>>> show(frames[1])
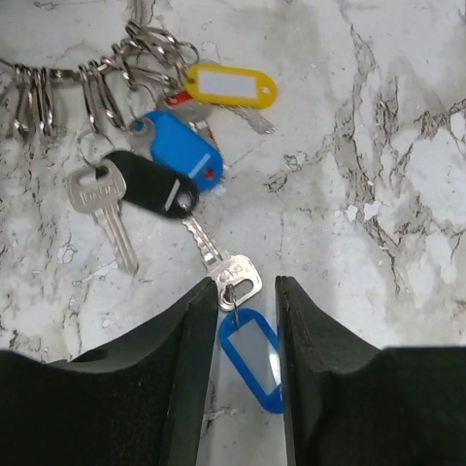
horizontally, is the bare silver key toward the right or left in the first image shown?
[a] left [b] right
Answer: a
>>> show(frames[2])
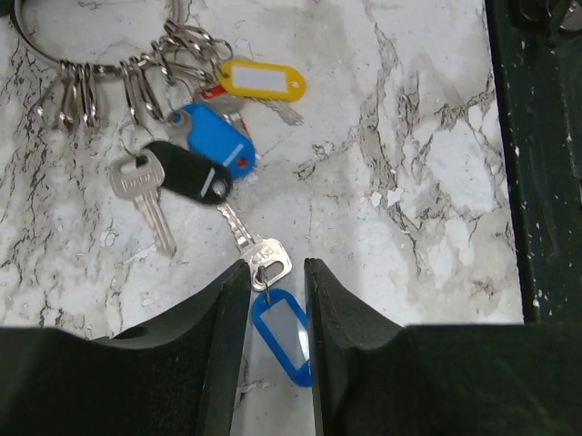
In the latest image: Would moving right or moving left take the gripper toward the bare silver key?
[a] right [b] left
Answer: b
